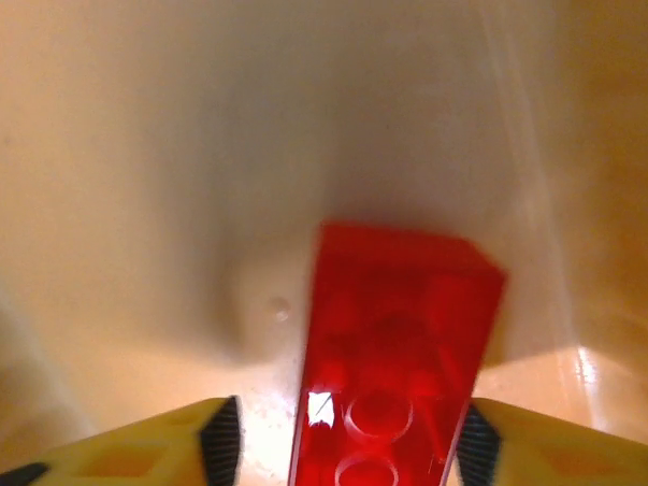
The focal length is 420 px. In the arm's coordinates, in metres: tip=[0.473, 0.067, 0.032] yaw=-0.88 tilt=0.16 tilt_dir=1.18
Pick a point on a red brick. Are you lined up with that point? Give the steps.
Red brick: pixel (392, 366)
Where the gripper would land: (347, 418)
Gap right in the image: about 0.008 m
Gap up in the image: about 0.023 m
Image right, in the arm's axes = (cos(yaw), sin(yaw)) = (cos(-0.88), sin(-0.88)) = (0.637, -0.771)
Image up, in the arm's axes = (-sin(yaw), cos(yaw)) = (0.771, 0.637)
Move = gap right * image right + gap up * image up = 0.008 * (0.637, -0.771) + 0.023 * (0.771, 0.637) = (0.023, 0.008) m
Target = tip + move = (0.473, 0.067) + (0.023, 0.008) = (0.496, 0.075) m
Distance to move = sqrt(0.023^2 + 0.008^2) = 0.024 m
Lined up (within 0.02 m)? 0.024 >= 0.02, so no
